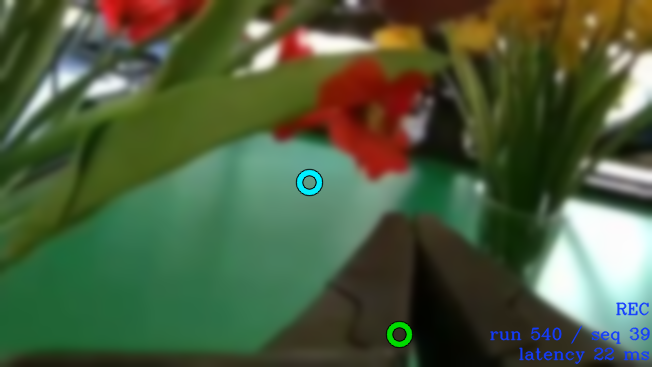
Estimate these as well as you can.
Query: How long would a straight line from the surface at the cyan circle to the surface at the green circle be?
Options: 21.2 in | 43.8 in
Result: 21.2 in
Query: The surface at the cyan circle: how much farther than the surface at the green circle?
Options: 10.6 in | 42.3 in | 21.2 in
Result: 21.2 in
